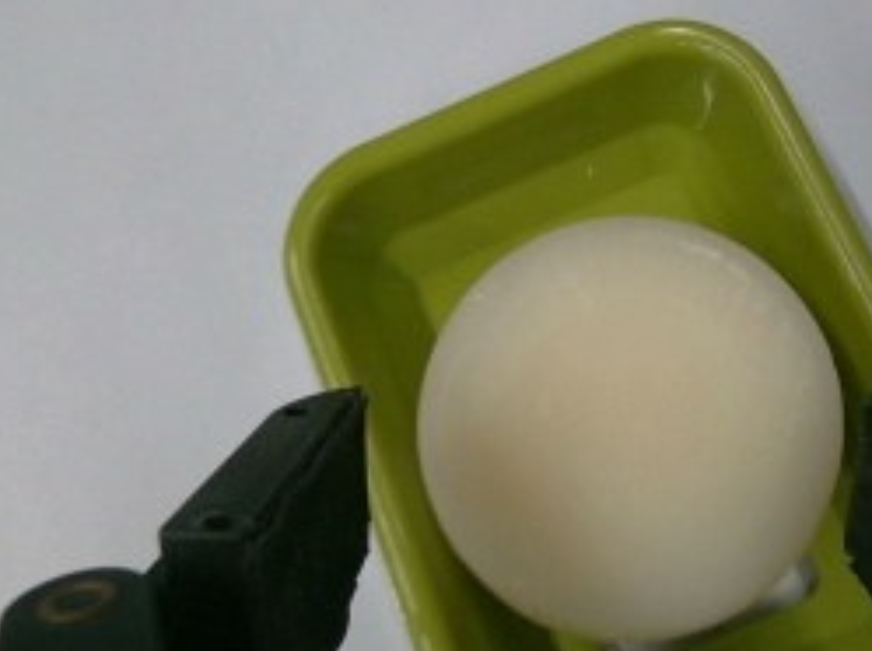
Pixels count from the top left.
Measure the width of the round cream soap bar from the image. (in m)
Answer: 0.062 m
